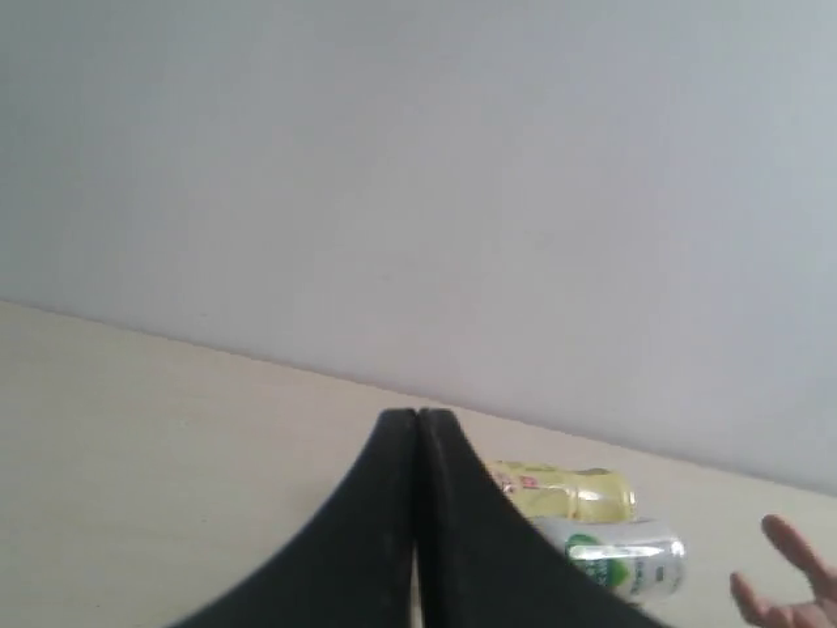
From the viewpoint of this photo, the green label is 18.4 inches away.
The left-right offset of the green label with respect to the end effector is 5.4 inches right.
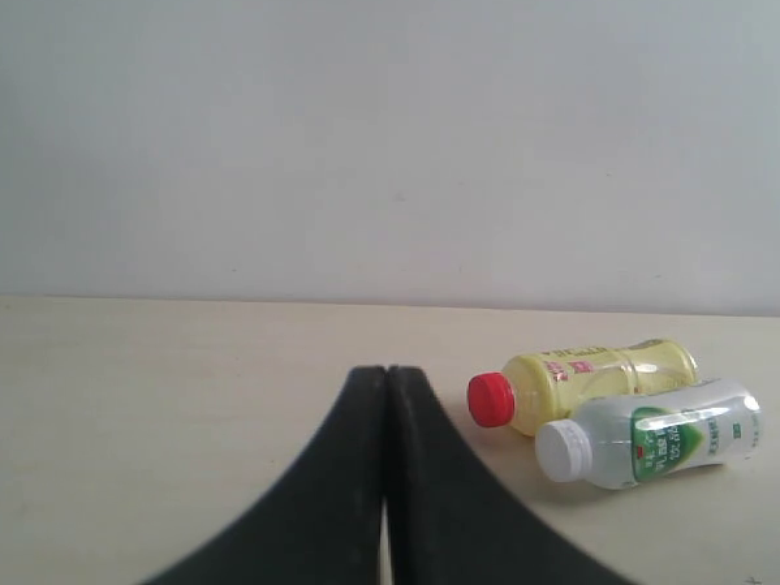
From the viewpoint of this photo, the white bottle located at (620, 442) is 17.2 inches away.
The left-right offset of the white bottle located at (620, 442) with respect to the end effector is 6.2 inches right.
